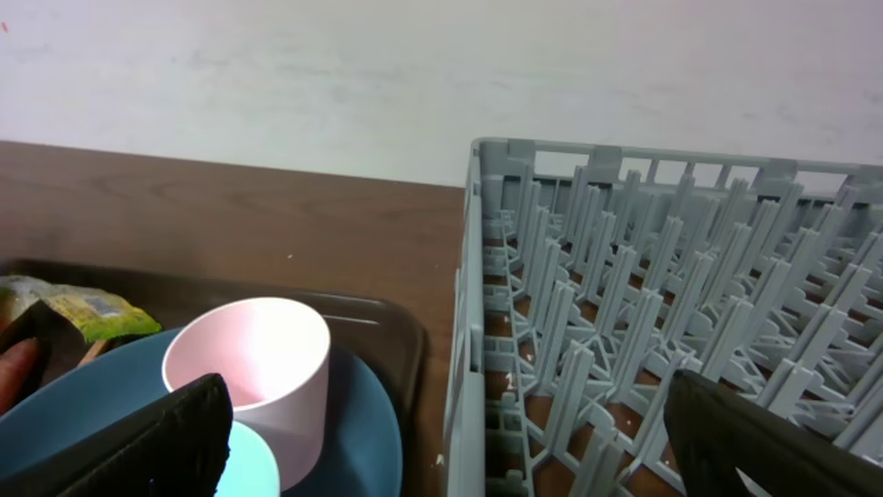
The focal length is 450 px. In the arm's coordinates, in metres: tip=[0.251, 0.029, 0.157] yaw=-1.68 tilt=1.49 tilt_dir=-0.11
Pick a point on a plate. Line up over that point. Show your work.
Plate: pixel (115, 385)
Going straight down, the gripper lands: below the image
Offset right in the image ≈ -0.181 m
Offset up in the image ≈ 0.115 m
Image right, in the arm's axes = (cos(yaw), sin(yaw)) = (cos(-1.68), sin(-1.68)) = (-0.109, -0.994)
Image up, in the arm's axes = (-sin(yaw), cos(yaw)) = (0.994, -0.109)
Move = offset right × image right + offset up × image up = -0.181 × (-0.109, -0.994) + 0.115 × (0.994, -0.109) = (0.134, 0.167) m
Target = tip + move = (0.251, 0.029) + (0.134, 0.167) = (0.385, 0.196) m
Distance to move = √(0.134² + 0.167²) = 0.214 m
Lined up to begin with (within 0.02 m)? 0.214 ≥ 0.02, so no
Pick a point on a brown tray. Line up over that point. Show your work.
Brown tray: pixel (375, 329)
Going straight down, the gripper lands: below the image
Offset right in the image ≈ -0.047 m
Offset up in the image ≈ 0.215 m
Image right, in the arm's axes = (cos(yaw), sin(yaw)) = (cos(-1.68), sin(-1.68)) = (-0.109, -0.994)
Image up, in the arm's axes = (-sin(yaw), cos(yaw)) = (0.994, -0.109)
Move = offset right × image right + offset up × image up = -0.047 × (-0.109, -0.994) + 0.215 × (0.994, -0.109) = (0.219, 0.023) m
Target = tip + move = (0.251, 0.029) + (0.219, 0.023) = (0.470, 0.052) m
Distance to move = √(0.219² + 0.023²) = 0.220 m
Lined up to begin with (within 0.02 m)? 0.220 ≥ 0.02, so no
